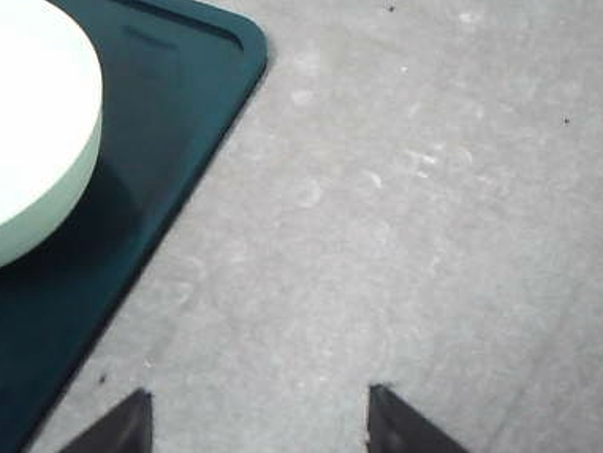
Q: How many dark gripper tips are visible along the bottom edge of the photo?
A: Two gripper tips.
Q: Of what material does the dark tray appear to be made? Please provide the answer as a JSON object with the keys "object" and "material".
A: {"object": "tray", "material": "plastic"}
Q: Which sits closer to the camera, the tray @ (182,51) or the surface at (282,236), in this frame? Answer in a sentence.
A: The surface at (282,236) is closest.
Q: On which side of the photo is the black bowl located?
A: The left, but the bowl is pale, not black.
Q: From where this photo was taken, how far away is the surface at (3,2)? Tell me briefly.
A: Maybe 290 millimeters.
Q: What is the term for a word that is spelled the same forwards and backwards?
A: Such a word is called a palindrome.
